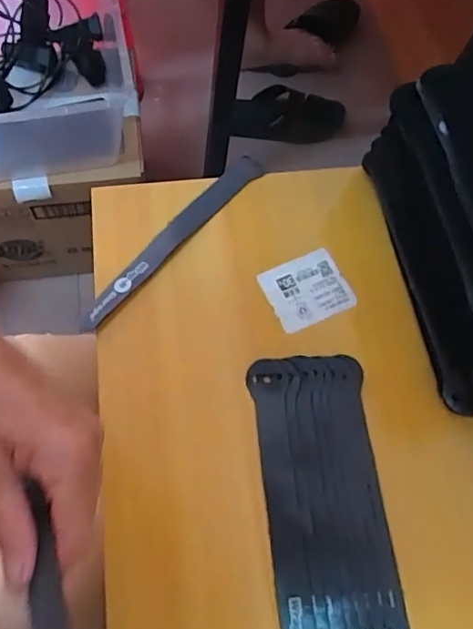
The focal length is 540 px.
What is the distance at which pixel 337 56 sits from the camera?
43.48 inches

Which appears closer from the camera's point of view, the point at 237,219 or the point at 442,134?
the point at 442,134

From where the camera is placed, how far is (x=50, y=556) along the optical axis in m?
0.239

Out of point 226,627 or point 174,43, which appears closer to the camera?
point 226,627

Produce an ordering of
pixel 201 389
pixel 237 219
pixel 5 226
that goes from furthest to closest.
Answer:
1. pixel 5 226
2. pixel 237 219
3. pixel 201 389

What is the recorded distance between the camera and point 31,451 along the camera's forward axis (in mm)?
232

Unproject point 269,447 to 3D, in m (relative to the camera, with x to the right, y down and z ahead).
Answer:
(0.019, 0.082, 0.364)

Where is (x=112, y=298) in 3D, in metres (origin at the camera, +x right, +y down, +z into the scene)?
(-0.090, -0.013, 0.381)

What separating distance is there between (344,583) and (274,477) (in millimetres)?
66

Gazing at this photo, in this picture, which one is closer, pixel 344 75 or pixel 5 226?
pixel 5 226

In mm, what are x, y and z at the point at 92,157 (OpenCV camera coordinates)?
(-179, -196, 635)

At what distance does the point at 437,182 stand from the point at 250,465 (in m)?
0.215

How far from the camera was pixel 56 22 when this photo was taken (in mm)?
701

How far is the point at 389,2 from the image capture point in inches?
46.79

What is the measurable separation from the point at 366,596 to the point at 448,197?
0.239m

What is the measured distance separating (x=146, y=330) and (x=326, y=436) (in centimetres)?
13.8

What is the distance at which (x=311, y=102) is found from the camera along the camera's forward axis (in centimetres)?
107.6

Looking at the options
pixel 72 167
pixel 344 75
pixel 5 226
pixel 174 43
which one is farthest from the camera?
pixel 174 43

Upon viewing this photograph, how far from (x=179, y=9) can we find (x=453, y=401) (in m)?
1.409

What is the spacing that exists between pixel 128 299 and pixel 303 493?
0.555 ft

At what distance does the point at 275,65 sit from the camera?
3.683ft

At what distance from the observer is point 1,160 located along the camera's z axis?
0.623 m

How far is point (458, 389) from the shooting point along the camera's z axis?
1.220 feet
